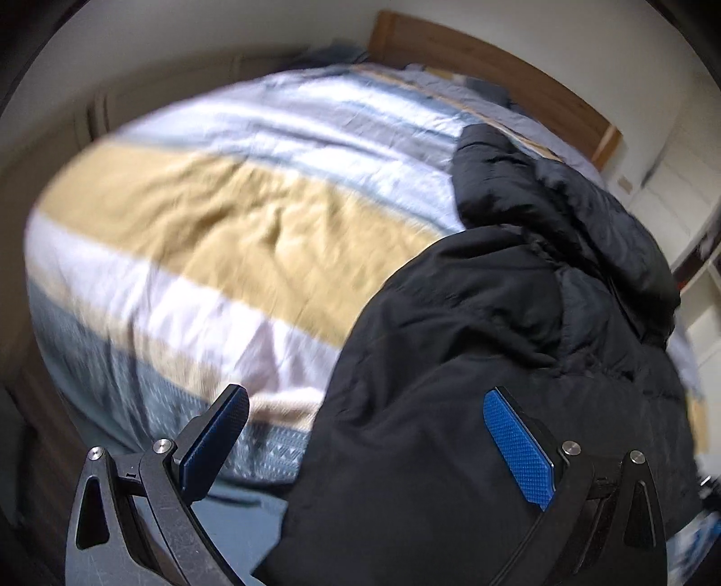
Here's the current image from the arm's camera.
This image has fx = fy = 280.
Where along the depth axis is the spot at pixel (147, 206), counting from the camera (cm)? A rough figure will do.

The camera is 20 cm from the spot at pixel (147, 206).

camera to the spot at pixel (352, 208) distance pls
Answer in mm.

Its depth is about 270 mm.

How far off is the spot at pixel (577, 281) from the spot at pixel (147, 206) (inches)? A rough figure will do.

They're about 17 in apart.

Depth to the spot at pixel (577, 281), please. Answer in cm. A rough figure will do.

22 cm, roughly.

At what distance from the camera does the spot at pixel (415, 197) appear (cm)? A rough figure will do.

About 32 cm from the camera.

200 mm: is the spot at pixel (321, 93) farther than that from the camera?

Yes.

